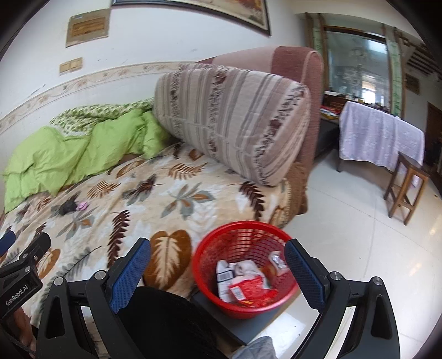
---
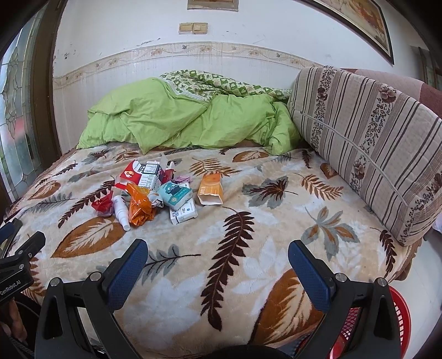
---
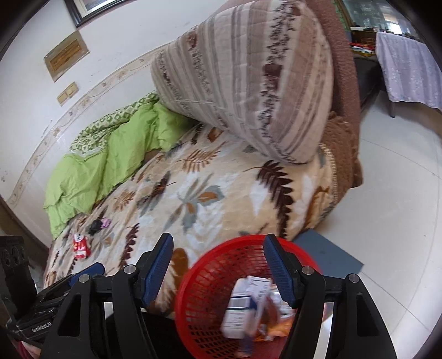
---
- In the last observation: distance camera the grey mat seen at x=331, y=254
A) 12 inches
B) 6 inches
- A
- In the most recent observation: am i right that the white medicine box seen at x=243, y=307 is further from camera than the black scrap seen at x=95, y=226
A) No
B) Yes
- A
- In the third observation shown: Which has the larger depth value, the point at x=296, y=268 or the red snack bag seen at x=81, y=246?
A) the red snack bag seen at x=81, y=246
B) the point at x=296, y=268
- A
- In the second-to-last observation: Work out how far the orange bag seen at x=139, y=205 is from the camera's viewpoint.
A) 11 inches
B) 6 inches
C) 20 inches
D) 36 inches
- A
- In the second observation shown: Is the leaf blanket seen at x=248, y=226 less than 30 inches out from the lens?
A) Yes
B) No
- A
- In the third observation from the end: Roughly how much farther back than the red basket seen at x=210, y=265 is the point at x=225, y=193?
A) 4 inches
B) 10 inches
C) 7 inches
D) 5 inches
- D
